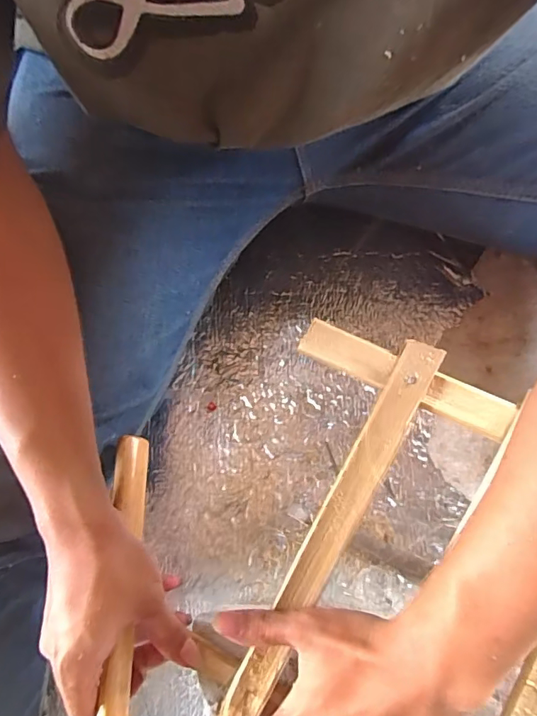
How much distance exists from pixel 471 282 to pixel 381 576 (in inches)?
11.64

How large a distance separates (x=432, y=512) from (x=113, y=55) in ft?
1.338

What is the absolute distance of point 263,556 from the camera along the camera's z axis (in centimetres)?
41.8

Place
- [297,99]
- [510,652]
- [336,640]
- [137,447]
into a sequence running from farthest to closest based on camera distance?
[137,447] → [297,99] → [336,640] → [510,652]

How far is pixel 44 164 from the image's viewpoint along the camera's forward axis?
1.103 ft

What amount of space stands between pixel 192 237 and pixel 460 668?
32.6 centimetres

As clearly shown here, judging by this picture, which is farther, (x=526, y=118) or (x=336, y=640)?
(x=526, y=118)

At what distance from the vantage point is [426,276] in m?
0.489

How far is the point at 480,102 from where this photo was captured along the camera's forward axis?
0.374 metres

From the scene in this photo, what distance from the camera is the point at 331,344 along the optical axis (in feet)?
1.094

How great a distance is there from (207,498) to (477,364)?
28.6 cm

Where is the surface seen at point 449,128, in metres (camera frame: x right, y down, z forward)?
(0.135, -0.170, 0.383)

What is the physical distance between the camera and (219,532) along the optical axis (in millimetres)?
421

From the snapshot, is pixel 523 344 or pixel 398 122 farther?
pixel 523 344

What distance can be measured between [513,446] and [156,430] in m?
0.302

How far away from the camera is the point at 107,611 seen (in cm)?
26.2

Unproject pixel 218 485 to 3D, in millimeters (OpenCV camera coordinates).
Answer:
(-47, 119, 432)

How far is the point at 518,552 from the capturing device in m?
0.227

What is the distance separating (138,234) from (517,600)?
322 millimetres

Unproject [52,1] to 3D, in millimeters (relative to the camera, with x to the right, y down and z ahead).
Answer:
(-94, -153, 220)

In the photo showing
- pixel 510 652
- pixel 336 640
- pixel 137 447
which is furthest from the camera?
pixel 137 447

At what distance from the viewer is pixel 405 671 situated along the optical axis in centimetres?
24.6

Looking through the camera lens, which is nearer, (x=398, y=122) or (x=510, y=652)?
(x=510, y=652)
